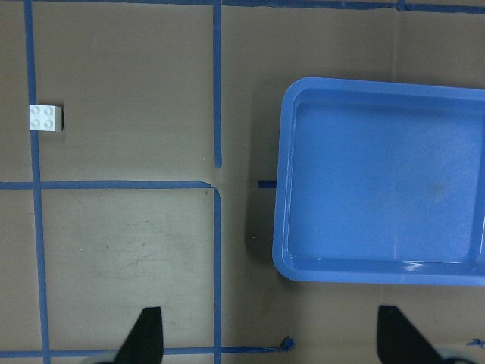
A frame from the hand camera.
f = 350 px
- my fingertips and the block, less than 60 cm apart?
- Yes.
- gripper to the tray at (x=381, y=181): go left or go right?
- Right.
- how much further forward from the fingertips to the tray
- 33.6 cm.
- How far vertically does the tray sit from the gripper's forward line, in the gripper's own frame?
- Up: 2.4 cm.
